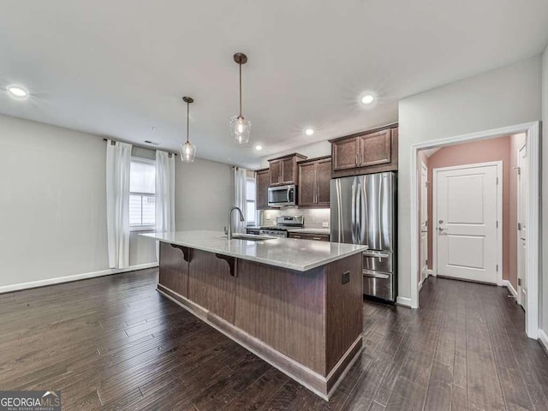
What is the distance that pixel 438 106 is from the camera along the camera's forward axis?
2713 millimetres

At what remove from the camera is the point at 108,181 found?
4328 millimetres

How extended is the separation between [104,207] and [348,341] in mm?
4835

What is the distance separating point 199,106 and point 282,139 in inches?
75.3

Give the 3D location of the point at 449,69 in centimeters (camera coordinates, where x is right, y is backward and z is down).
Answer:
(188, -238, -145)

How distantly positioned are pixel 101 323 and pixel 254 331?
184cm

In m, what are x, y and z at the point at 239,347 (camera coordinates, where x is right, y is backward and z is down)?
(-0.32, -2.06, 1.32)

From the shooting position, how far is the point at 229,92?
2803 millimetres

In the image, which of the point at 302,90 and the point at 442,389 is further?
the point at 302,90

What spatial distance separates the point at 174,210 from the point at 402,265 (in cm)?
482

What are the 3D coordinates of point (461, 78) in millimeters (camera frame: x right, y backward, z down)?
(2141, -2527, -1449)

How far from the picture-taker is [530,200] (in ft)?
7.16

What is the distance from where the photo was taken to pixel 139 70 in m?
2.36

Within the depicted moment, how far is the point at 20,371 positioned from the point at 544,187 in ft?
15.6

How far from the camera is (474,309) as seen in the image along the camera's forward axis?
282 centimetres

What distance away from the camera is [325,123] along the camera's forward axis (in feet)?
12.6

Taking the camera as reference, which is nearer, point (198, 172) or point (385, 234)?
point (385, 234)

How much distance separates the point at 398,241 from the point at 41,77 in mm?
4722

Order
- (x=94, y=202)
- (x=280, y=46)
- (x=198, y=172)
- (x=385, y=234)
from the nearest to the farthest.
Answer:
(x=280, y=46)
(x=385, y=234)
(x=94, y=202)
(x=198, y=172)

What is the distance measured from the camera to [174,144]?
483cm

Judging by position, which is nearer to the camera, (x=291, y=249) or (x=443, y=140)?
(x=291, y=249)

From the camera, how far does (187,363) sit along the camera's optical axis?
1.84 m

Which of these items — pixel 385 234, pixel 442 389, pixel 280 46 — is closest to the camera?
pixel 442 389
